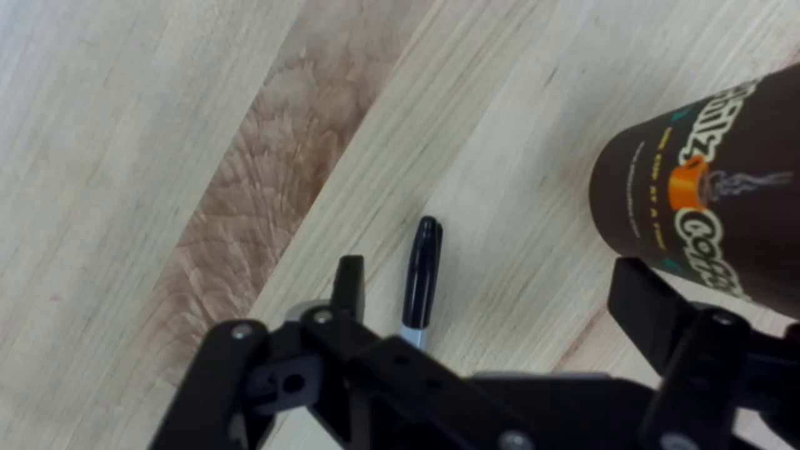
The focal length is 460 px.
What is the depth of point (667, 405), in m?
0.08
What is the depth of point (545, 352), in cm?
22.8
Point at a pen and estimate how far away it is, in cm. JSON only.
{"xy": [423, 260], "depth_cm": 20.3}
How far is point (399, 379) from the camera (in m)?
0.09
